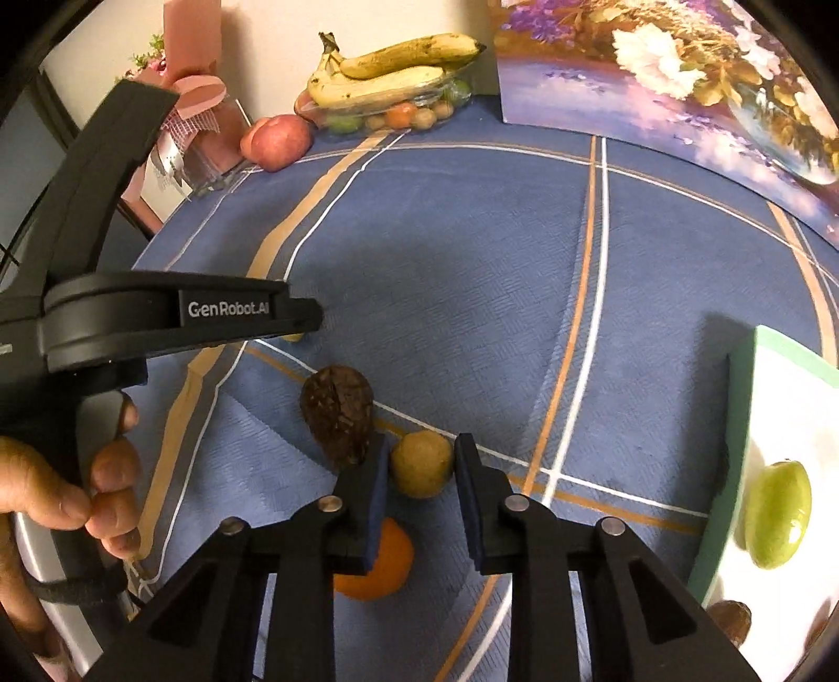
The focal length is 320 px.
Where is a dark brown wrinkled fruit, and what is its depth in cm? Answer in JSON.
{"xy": [336, 398], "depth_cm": 13.4}
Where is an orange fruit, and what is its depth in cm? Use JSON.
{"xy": [394, 560], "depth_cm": 10.3}
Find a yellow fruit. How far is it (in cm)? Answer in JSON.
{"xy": [423, 458], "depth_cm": 11.2}
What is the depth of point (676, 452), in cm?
10.7
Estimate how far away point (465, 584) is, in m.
0.110
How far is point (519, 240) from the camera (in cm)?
17.4
